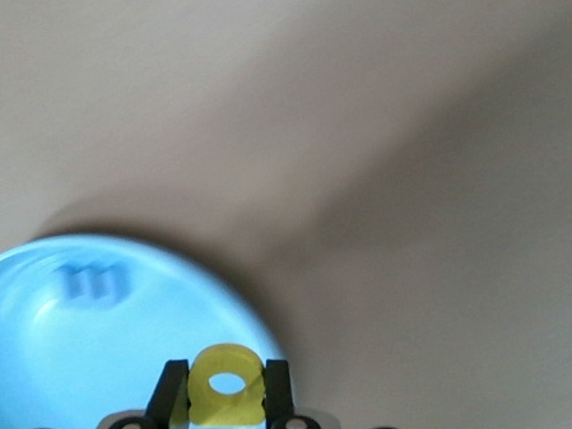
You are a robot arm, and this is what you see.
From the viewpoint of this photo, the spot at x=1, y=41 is 22 centimetres away.
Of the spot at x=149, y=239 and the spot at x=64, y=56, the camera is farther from the spot at x=149, y=239.
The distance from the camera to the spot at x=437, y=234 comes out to 25 centimetres.
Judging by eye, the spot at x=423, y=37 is 21 centimetres from the camera.
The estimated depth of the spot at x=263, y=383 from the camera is 15 centimetres.
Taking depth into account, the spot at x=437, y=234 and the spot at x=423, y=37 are 9 centimetres apart.
